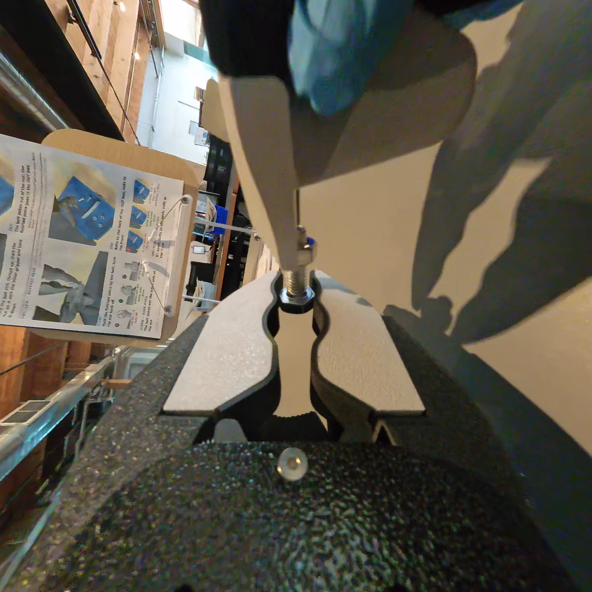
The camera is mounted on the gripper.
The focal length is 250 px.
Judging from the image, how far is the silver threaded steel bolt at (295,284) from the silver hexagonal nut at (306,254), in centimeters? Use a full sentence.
The real-world distance between the silver threaded steel bolt at (295,284) and the silver hexagonal nut at (306,254) is approximately 1.7 centimeters.
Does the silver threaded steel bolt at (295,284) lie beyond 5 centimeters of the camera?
Yes
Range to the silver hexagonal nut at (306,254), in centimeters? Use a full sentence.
Measured from the camera, the silver hexagonal nut at (306,254) is 9.5 centimeters away.
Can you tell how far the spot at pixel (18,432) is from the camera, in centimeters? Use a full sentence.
Seen from the camera, the spot at pixel (18,432) lies at a depth of 306.5 centimeters.
